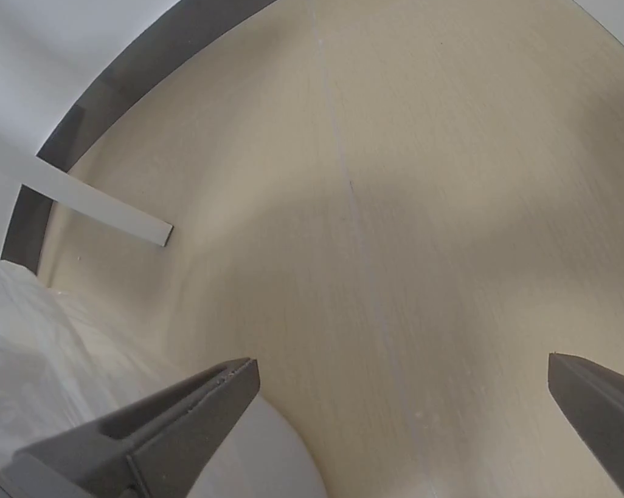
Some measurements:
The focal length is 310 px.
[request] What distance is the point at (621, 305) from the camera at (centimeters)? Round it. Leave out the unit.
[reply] 12
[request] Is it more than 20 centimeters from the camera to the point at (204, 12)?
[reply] yes
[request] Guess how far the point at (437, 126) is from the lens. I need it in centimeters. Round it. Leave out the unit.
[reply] 22
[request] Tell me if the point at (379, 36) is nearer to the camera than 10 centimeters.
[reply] no
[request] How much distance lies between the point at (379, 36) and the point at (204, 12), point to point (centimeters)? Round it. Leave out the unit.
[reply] 35
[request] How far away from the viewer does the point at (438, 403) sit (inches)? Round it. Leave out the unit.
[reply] 7
